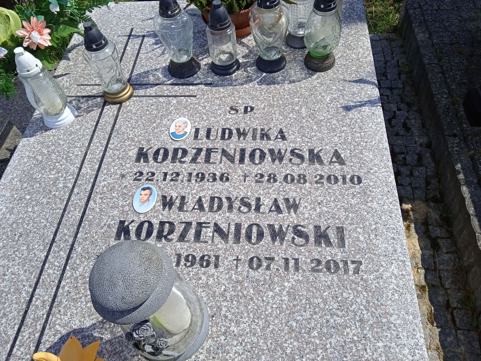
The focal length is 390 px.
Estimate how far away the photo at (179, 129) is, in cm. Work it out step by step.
Edge pixels: (180, 117), (179, 140)
True span ≈ 6.6 cm
Span in the image = sqrt((180 - 179)^2 + (140 - 117)^2) = 23 px
Depth = focal length * true span / span in the image = 390 * 6.6 / 23 = 111.9 cm
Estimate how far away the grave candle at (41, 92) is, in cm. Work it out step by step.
Edge pixels: (14, 49), (67, 125)
True span ≈ 25.9 cm
Span in the image = sqrt((67 - 14)^2 + (125 - 49)^2) = 93 px
Depth = focal length * true span / span in the image = 390 * 25.9 / 93 = 108.6 cm
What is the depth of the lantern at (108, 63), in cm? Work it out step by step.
Edge pixels: (85, 22), (125, 101)
True span ≈ 25.6 cm
Span in the image = sqrt((125 - 85)^2 + (101 - 22)^2) = 89 px
Depth = focal length * true span / span in the image = 390 * 25.6 / 89 = 112.2 cm
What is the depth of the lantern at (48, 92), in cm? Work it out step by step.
Edge pixels: (14, 48), (67, 125)
True span ≈ 25.9 cm
Span in the image = sqrt((67 - 14)^2 + (125 - 48)^2) = 93 px
Depth = focal length * true span / span in the image = 390 * 25.9 / 93 = 108.6 cm
